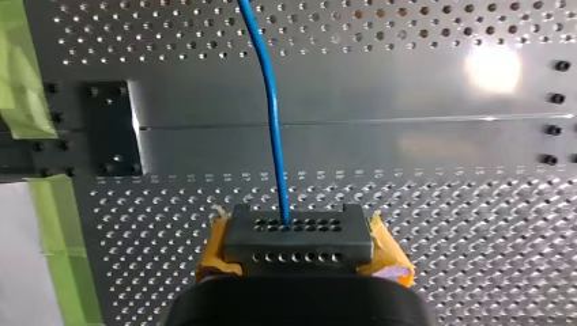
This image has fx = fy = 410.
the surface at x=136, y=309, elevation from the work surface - 0.0 centimeters
